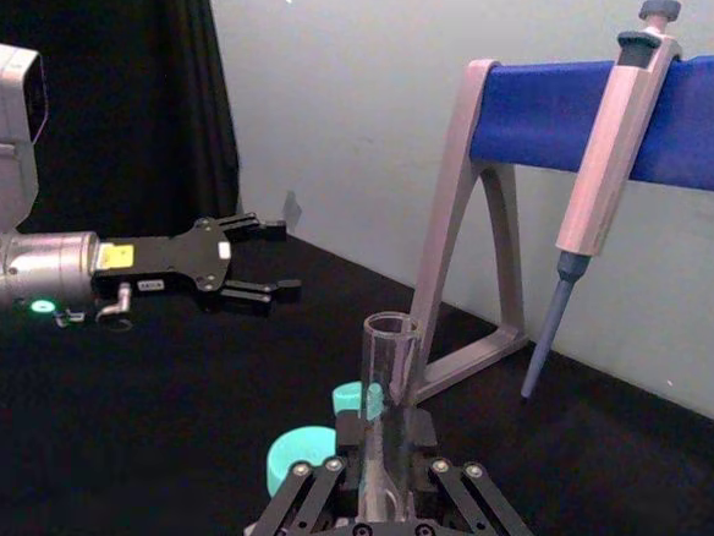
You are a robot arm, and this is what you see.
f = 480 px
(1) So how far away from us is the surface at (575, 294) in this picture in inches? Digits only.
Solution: 18.0
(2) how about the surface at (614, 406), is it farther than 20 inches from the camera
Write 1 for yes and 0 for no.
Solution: 0
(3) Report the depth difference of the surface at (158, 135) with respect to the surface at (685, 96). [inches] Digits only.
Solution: 27.1
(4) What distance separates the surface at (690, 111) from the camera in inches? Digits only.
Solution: 9.9
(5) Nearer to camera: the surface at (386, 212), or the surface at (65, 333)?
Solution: surface at (65, 333)
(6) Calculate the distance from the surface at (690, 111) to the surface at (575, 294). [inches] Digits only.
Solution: 9.3
